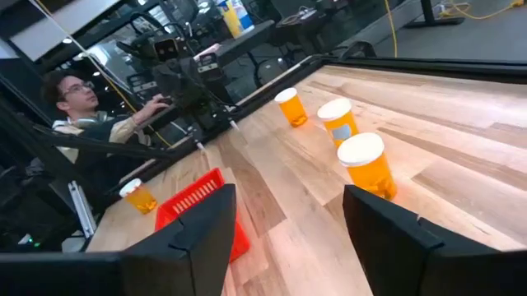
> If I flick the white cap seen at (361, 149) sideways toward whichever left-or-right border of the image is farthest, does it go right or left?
left
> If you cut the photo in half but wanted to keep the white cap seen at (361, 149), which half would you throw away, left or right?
left
